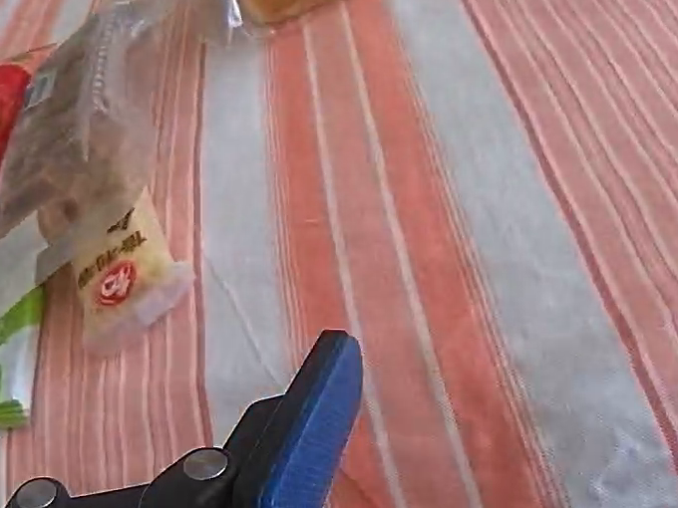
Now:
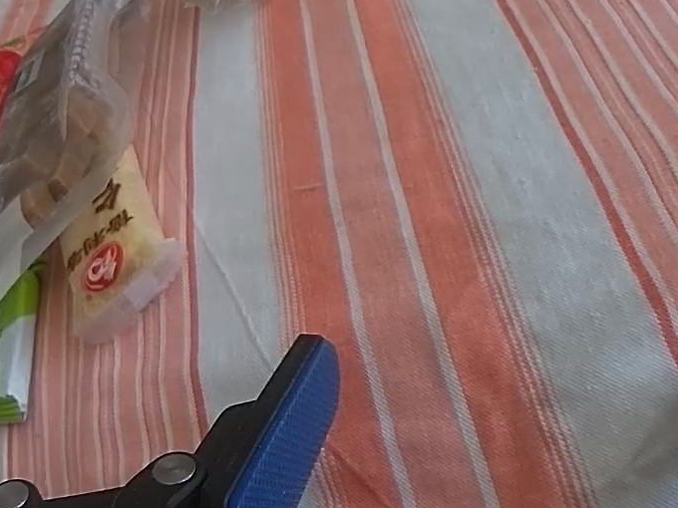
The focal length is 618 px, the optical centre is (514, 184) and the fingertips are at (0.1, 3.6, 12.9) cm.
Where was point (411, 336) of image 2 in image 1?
[407, 362]
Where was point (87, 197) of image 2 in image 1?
[103, 217]
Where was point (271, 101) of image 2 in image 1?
[277, 137]
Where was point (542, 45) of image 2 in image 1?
[531, 102]
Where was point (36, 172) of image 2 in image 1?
[52, 189]
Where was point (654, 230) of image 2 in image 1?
[627, 275]
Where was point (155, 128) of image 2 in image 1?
[162, 155]
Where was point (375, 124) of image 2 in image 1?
[375, 166]
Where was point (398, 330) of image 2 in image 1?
[395, 355]
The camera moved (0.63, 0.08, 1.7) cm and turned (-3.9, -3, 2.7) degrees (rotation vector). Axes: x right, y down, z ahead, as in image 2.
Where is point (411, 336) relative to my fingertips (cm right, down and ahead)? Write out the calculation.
Match in image 1: (407, 362)
Lens distortion: small
Without the rotation = (407, 362) rotated by (3.9, 3, -2.7) degrees = (449, 320)
Disparity in x = 449 - 411 = 38 px
Pixels from centre = 449 - 514 = -65 px
Depth = (focal length * move right - pixels from centre * move ahead) / disparity = (618 * 0.63 - (-65) * 1.7) / 38 = (389.34 - (-110.5)) / 38 = 499.84 / 38 = 13.2 cm
Right of the camera = (x - centre x) * depth / focal length = (411 - 514) * 13.2 / 618 = -2.2 cm
Down from the camera = (y - centre y) * depth / focal length = (336 - 184) * 13.2 / 618 = 3.2 cm
Offset = (right, down, depth) - fingertips = (-2.2, 3.2, 13.2) - (0.1, 3.6, 12.9) = (-2.3, -0.4, 0.3) cm
Would closing now pinch that exact spot? maybe
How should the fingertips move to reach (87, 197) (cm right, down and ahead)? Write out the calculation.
Match in image 1: (103, 217)
Lens distortion: too large to triangulate
Depth: about 14.3 cm
Right of the camera: about -12.0 cm
Down from the camera: about 0.4 cm
Offset = (right, down, depth) - fingertips = (-12.0, 0.4, 14.3) - (0.1, 3.6, 12.9) = (-12.1, -3.2, 1.4) cm
Would closing now pinch that exact spot? no
